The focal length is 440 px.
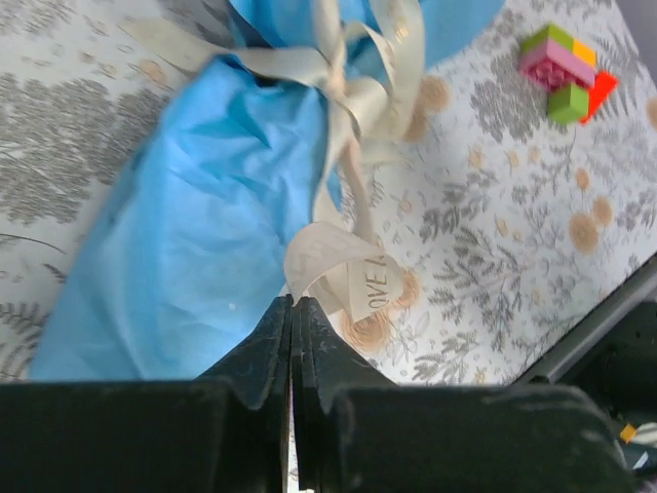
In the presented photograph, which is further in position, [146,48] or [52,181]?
[146,48]

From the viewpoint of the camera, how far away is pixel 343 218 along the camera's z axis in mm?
257

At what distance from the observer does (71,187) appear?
0.245 metres

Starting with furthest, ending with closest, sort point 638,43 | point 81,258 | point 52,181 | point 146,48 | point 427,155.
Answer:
point 638,43 → point 427,155 → point 146,48 → point 52,181 → point 81,258

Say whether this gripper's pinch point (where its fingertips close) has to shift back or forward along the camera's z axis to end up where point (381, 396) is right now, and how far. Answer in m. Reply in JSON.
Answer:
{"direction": "back", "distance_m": 0.116}

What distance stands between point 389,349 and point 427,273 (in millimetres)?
68

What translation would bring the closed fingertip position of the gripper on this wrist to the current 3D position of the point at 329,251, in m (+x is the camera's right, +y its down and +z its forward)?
(0.010, -0.019, 0.001)

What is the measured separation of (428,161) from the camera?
366 mm

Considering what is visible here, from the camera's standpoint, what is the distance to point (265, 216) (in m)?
0.237

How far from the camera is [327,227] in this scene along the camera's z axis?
156 millimetres

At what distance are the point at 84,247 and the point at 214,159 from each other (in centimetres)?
8.1

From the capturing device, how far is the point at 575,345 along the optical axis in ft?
1.317

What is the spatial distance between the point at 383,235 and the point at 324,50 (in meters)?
0.142

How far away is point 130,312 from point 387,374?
0.188 meters

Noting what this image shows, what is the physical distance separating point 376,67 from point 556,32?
27.0cm

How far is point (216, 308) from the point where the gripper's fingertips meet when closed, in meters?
0.083

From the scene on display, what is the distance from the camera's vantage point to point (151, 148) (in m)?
0.214

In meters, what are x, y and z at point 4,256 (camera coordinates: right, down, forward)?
(-0.173, 0.005, 0.225)

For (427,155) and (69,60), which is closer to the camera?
(69,60)

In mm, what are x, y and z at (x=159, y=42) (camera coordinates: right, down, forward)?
(-111, -134, 283)

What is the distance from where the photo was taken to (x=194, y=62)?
291 mm

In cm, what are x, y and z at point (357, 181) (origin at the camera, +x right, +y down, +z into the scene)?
(1.6, -3.6, 24.3)

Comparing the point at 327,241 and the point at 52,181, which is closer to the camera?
the point at 327,241

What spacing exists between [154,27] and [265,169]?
0.466 ft

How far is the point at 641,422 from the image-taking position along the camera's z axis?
38.0cm

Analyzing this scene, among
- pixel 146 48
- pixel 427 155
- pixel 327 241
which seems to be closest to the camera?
pixel 327 241

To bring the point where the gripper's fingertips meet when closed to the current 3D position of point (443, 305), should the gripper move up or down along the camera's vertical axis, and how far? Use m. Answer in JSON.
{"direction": "down", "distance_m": 0.026}
